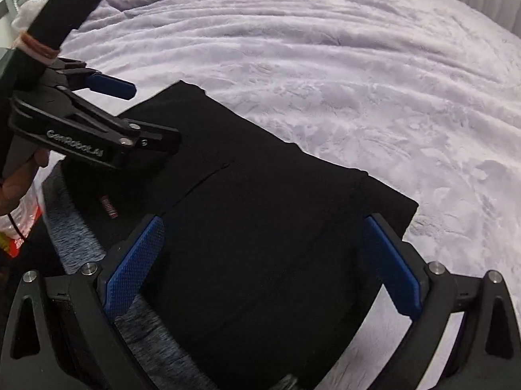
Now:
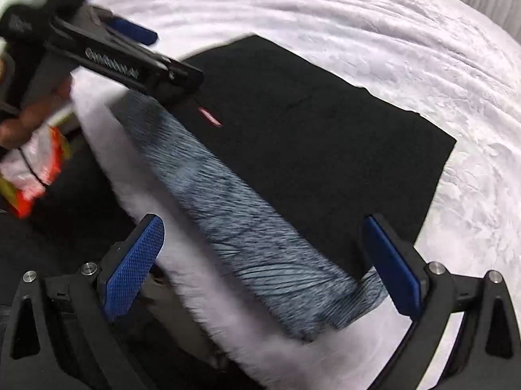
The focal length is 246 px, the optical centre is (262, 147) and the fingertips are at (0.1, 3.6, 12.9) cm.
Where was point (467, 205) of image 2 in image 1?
[446, 258]
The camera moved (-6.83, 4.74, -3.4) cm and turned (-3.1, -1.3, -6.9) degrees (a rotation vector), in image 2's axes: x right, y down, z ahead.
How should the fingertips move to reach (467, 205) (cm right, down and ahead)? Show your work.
Match in image 1: (446, 258)
Lens distortion: too large to triangulate
Depth ≈ 18.9 cm
Right of the camera ≈ 22.2 cm
Down from the camera ≈ 6.3 cm
Offset = (right, down, depth) − fingertips = (22.2, 6.3, 18.9) − (0.1, 3.6, 12.9) = (22.1, 2.7, 6.0) cm
Would closing now pinch that exact spot? no
